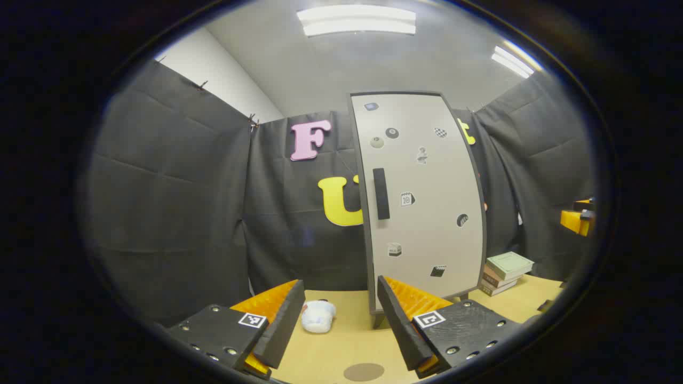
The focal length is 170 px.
From the camera's viewpoint, the closer of the surface at (373, 252) and the surface at (331, 228) is the surface at (373, 252).
Out of the surface at (316, 86) and the surface at (433, 256), the one further from the camera is the surface at (316, 86).
The vector from the surface at (433, 256) to the surface at (316, 86) has a length of 2.720 metres.
The surface at (306, 262) sits 0.920 metres from the camera.
The surface at (207, 274) has a depth from the camera of 0.565 metres.
Measured point to point, the surface at (452, 188) and the surface at (306, 262) are 0.871 metres apart.
